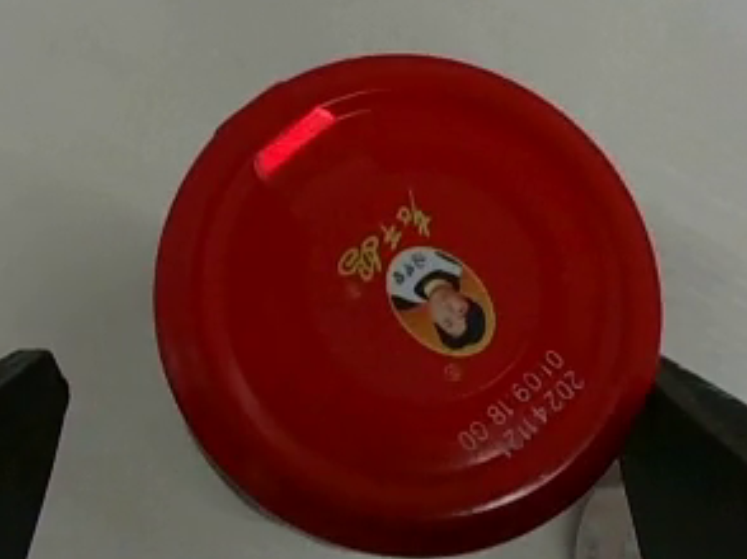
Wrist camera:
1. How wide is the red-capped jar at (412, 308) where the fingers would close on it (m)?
around 0.067 metres
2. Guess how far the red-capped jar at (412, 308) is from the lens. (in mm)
around 128 millimetres
